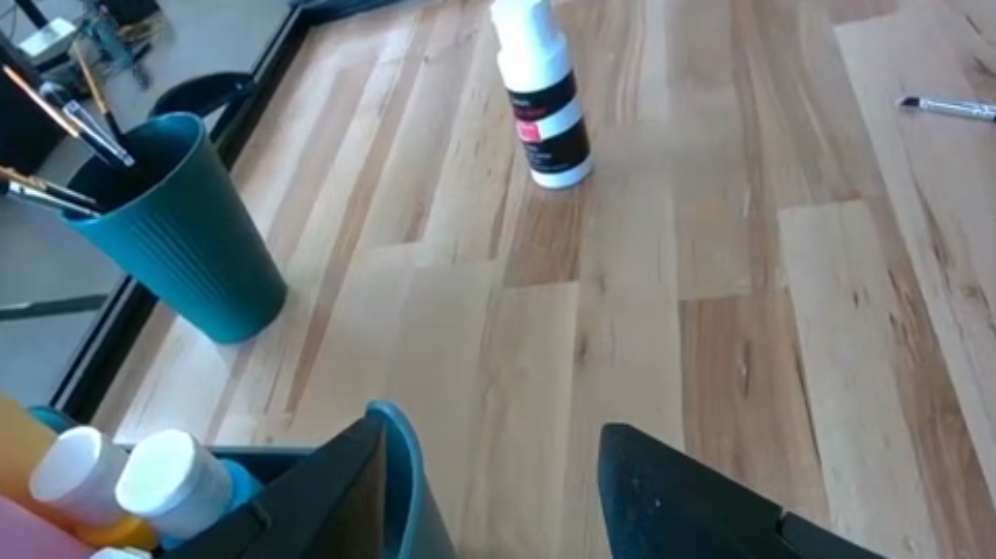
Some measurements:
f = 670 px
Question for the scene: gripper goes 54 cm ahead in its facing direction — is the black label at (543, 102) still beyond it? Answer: No
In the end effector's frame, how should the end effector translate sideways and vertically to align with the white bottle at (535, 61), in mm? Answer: Right by 36 mm, then up by 74 mm
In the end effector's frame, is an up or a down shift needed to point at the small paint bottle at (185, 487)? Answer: Down
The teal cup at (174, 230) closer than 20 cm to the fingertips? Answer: No
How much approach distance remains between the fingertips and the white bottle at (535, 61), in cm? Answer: About 24.2 cm
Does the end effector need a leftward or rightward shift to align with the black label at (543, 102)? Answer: Right
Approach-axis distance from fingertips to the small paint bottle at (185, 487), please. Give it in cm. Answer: About 6.6 cm
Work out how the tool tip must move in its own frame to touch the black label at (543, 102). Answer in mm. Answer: Right by 42 mm, then up by 56 mm, then forward by 250 mm
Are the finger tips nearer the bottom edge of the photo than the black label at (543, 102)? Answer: Yes
